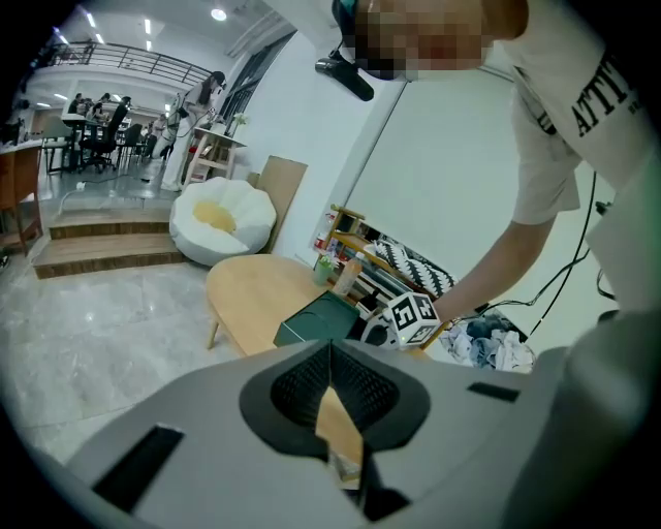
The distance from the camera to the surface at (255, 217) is 125.3cm.
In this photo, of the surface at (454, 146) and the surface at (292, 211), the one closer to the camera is the surface at (454, 146).
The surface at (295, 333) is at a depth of 32.8cm.
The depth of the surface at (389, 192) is 106.1cm.
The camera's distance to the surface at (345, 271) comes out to 61.4cm.
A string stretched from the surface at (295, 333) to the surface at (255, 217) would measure 121.9cm.
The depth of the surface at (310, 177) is 118.0cm.
